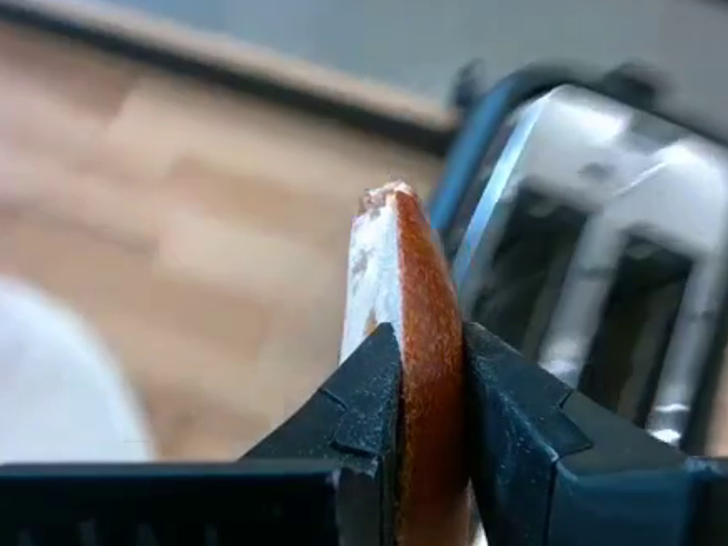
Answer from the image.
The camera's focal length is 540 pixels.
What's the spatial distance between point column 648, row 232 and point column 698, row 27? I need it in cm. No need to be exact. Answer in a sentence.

Point column 648, row 232 and point column 698, row 27 are 157 centimetres apart.

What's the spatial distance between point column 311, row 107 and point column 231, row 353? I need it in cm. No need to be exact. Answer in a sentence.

Point column 311, row 107 and point column 231, row 353 are 19 centimetres apart.

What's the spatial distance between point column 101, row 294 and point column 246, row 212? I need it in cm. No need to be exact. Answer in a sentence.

Point column 101, row 294 and point column 246, row 212 are 12 centimetres apart.

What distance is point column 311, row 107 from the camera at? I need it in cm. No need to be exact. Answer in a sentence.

In camera coordinates, point column 311, row 107 has a depth of 41 centimetres.

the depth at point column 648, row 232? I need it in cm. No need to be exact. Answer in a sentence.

Judging by eye, point column 648, row 232 is 21 centimetres from the camera.

